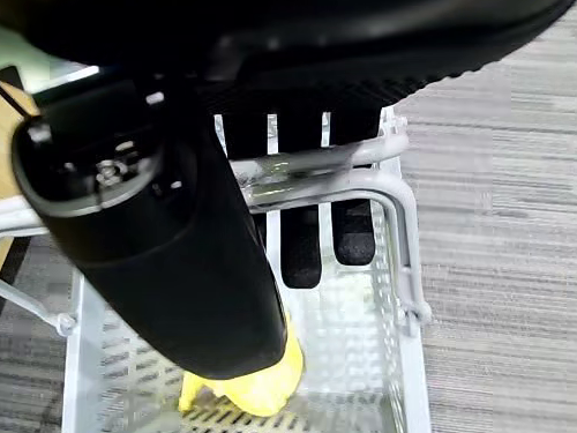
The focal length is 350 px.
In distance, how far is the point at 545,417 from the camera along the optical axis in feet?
1.822

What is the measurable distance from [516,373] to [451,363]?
102mm

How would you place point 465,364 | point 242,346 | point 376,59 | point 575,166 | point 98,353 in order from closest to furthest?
point 376,59, point 242,346, point 98,353, point 465,364, point 575,166

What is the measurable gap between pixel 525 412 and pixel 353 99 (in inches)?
27.10

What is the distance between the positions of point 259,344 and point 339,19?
0.067m

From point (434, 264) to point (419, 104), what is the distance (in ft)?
1.328

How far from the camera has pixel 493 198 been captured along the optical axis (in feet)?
2.405

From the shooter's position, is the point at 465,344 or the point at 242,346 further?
the point at 465,344

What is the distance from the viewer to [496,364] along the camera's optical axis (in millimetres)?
590

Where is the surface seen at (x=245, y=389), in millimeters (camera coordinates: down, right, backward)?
(181, -45, -358)

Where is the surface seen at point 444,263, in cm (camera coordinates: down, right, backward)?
(8.9, 29.3, -66.8)

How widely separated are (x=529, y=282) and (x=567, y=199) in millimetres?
215

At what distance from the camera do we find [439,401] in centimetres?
56.5

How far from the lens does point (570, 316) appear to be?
0.625 meters

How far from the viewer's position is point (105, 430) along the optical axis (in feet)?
0.955

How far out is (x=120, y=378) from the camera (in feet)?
1.047

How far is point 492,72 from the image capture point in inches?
35.24

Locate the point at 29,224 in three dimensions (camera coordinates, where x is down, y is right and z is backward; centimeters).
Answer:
(0.4, -12.6, -16.3)

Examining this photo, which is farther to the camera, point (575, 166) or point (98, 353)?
point (575, 166)

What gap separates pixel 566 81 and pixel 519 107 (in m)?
0.159

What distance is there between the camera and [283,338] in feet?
0.295

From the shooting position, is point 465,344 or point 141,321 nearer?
point 141,321

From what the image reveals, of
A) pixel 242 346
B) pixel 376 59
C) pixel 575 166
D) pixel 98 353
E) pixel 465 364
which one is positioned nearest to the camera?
pixel 376 59
